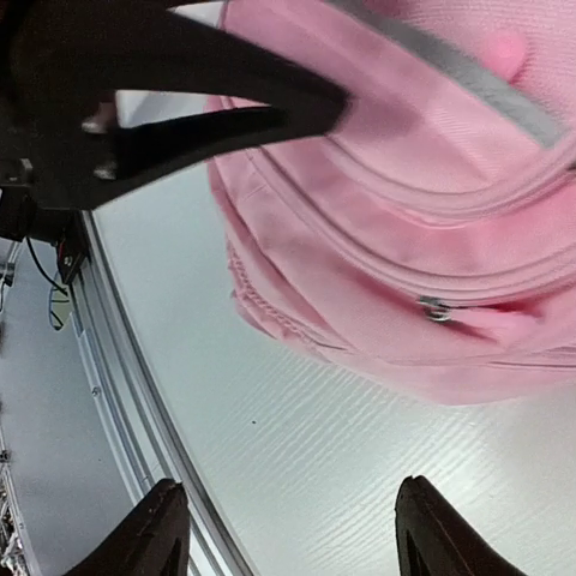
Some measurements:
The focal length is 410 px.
### How far sideways, vertically and forward or back is the bag at (x=423, y=285) from the tool tip? I need it in millimeters. Use signs: + is right and up and forward.
[40, 30, 58]

